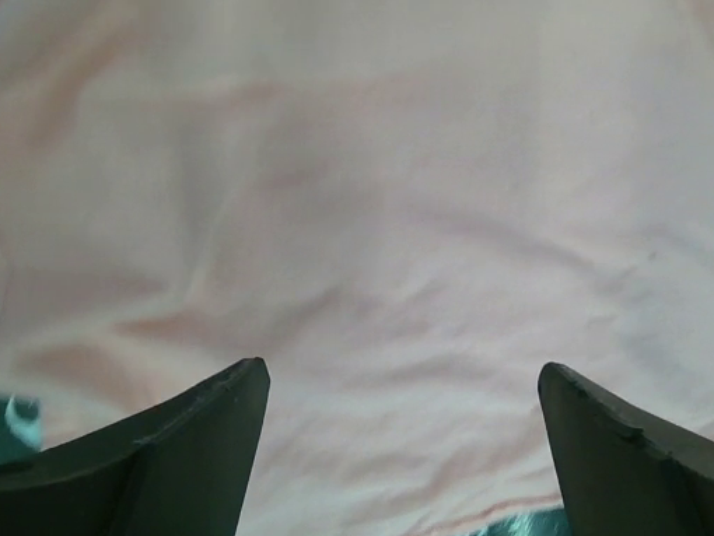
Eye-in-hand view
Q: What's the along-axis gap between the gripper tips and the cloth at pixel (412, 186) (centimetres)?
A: Roughly 11.0 centimetres ahead of the tips.
